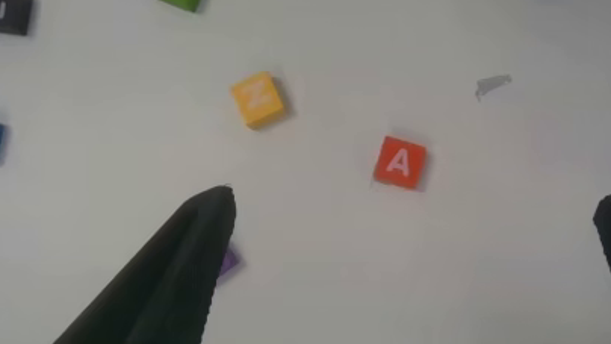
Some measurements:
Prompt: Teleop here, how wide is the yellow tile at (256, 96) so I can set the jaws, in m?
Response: ~0.028 m.

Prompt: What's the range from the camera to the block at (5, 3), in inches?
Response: ~13.4 in.

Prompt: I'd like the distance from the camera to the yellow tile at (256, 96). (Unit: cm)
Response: ~33.8 cm.

